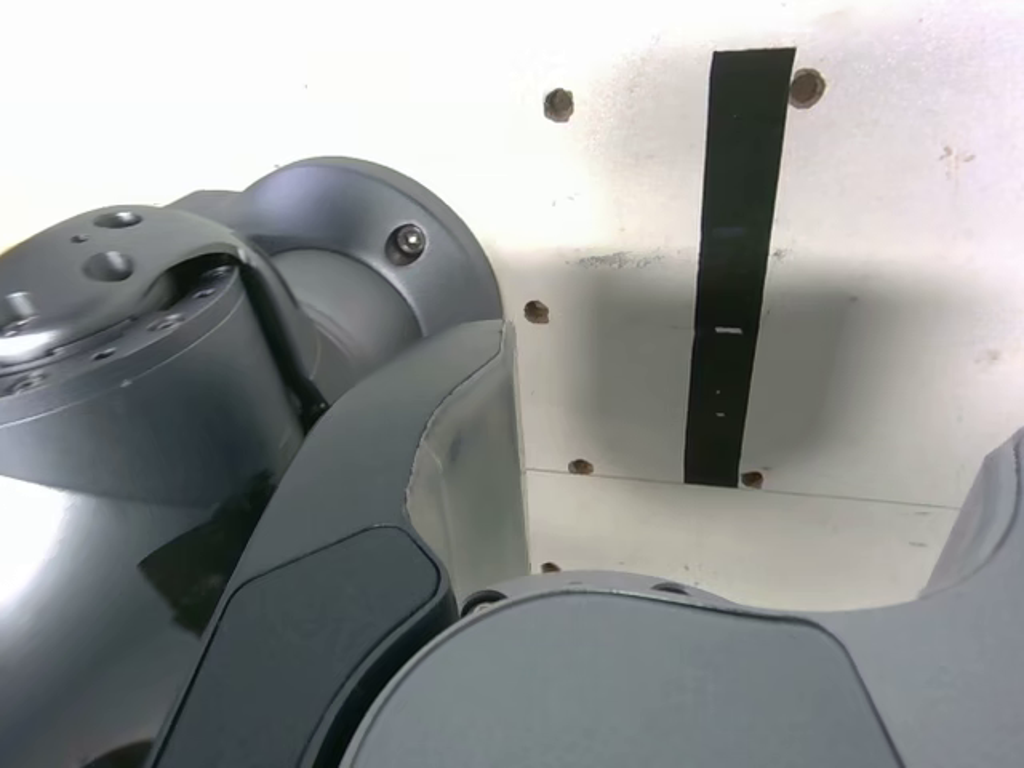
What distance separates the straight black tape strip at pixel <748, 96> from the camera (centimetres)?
16.3 cm.
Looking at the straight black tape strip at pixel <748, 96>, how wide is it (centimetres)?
2.0 cm.
